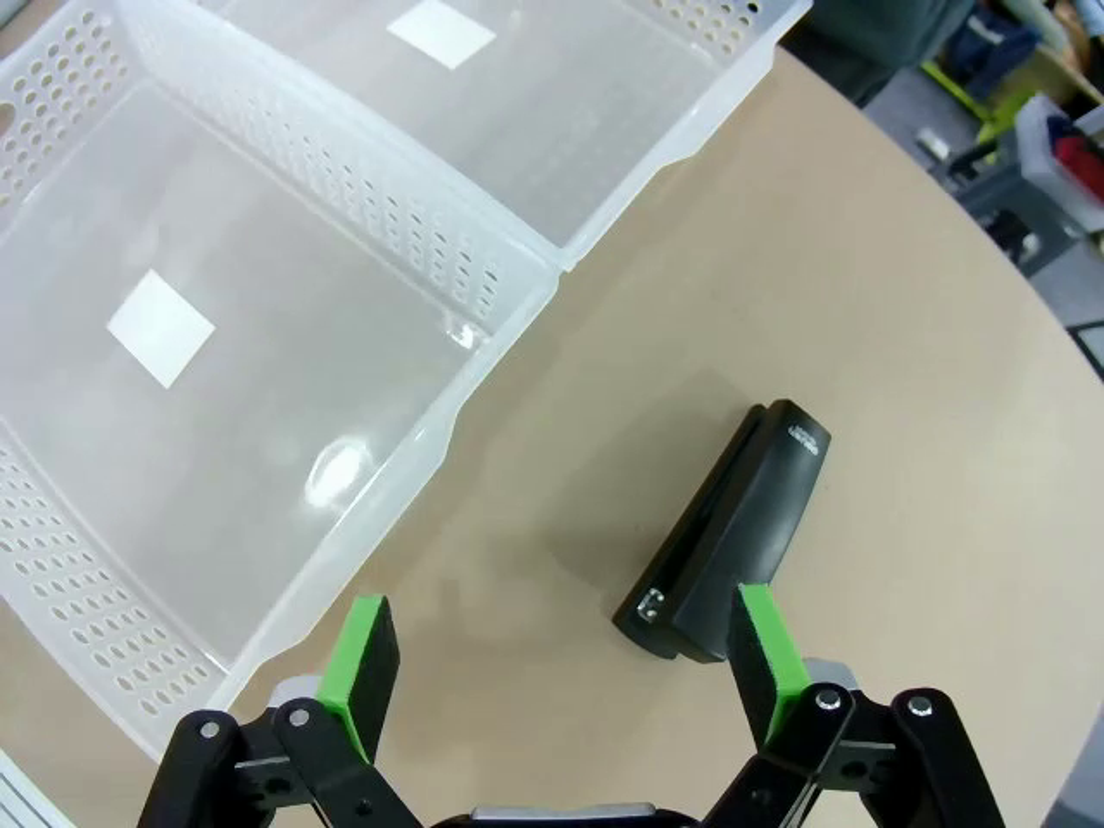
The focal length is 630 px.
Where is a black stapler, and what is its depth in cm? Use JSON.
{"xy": [730, 539], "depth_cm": 22.5}
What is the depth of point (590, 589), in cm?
25.9
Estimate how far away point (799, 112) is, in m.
0.318
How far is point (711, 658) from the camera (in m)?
0.215
